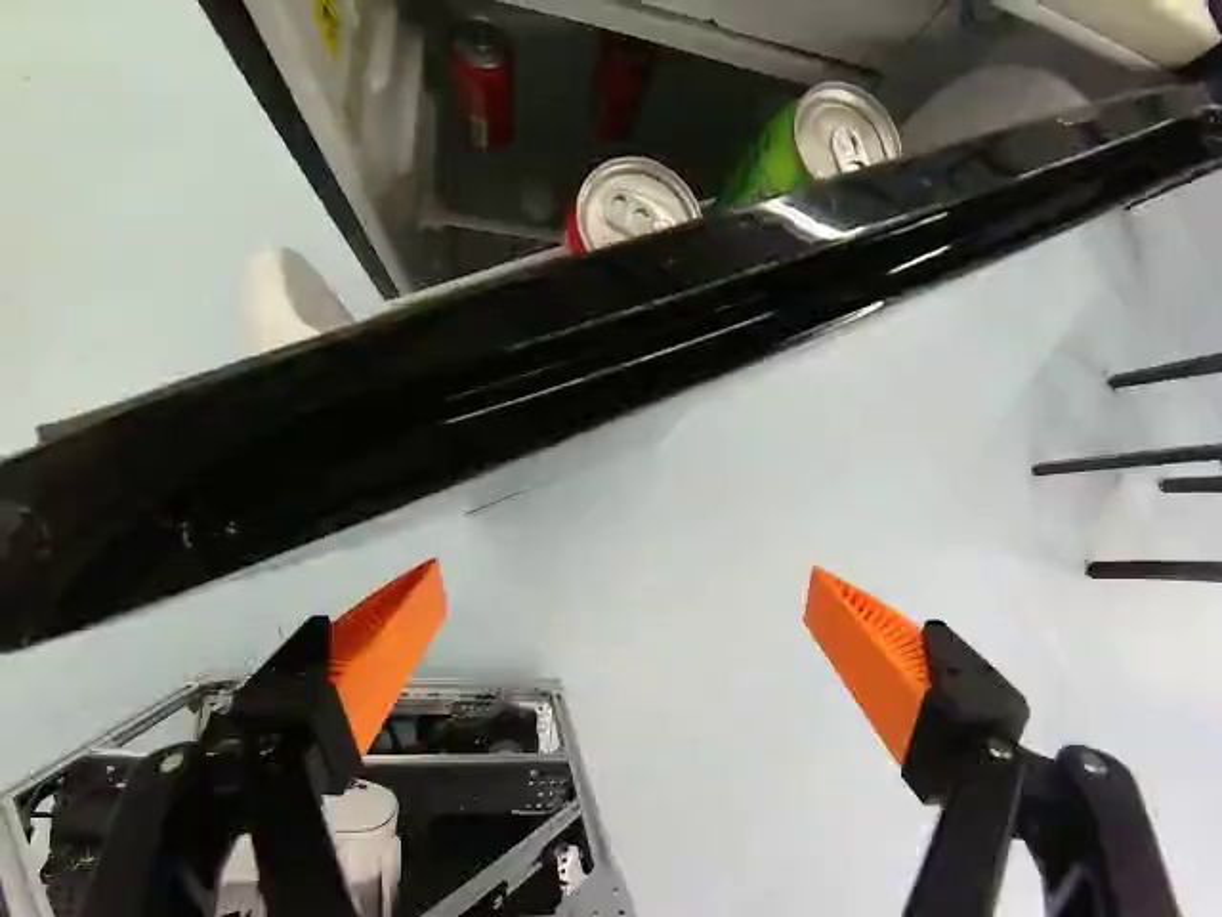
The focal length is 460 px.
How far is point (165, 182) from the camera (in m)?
0.76
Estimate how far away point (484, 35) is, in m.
0.40
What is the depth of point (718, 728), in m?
0.95
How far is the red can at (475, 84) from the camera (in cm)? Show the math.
Physical size ≈ 5.4 cm
Edges: (453, 84), (512, 84)
Size in the image = 512 - 453 = 59 px
Distance from the camera = focal length · physical size / size in the image = 460 · 5.4 / 59 = 42.1 cm
